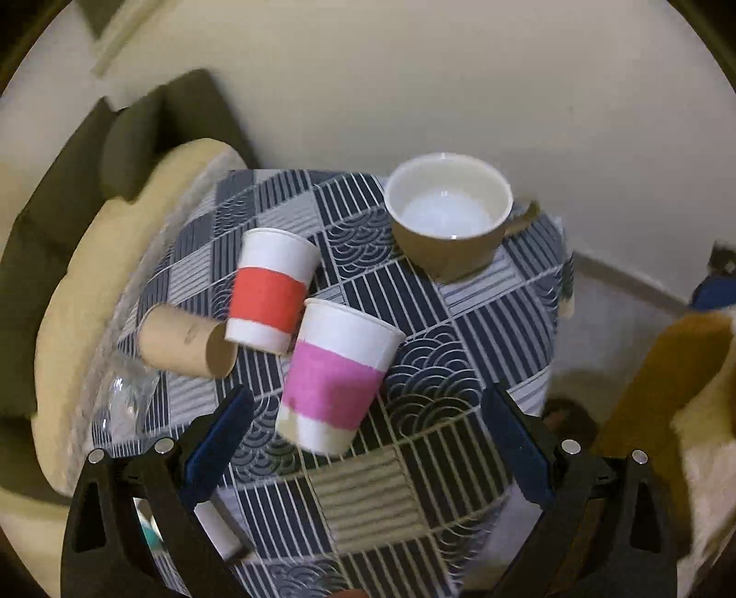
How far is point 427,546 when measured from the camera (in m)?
0.151

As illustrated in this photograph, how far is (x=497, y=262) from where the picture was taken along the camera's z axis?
0.240m

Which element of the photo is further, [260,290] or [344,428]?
[260,290]

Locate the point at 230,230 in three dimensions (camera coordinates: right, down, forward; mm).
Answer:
(-185, -104, 335)

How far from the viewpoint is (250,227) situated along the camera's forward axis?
32.7 centimetres

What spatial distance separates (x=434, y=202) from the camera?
234 millimetres

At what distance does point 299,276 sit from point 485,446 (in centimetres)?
19.5

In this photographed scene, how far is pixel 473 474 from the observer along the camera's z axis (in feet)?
0.557

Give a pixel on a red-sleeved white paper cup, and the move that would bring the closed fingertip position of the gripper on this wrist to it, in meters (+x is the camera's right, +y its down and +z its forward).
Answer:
(271,290), offset (-0.074, -0.049, 0.077)

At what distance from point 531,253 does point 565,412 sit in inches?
19.24

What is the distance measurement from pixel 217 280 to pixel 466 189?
0.285 metres

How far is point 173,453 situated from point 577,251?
0.849m

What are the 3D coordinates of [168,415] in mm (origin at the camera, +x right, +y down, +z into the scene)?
(-221, 117, 237)

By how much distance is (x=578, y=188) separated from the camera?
453mm

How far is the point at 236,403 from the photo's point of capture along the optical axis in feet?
0.308

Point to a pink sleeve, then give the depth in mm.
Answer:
(338, 375), 164 mm

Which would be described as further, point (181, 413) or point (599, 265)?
point (599, 265)

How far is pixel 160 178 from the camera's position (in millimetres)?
544

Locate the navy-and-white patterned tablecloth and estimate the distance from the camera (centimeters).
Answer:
(460,382), 20.3 centimeters

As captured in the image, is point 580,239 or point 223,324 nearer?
point 223,324
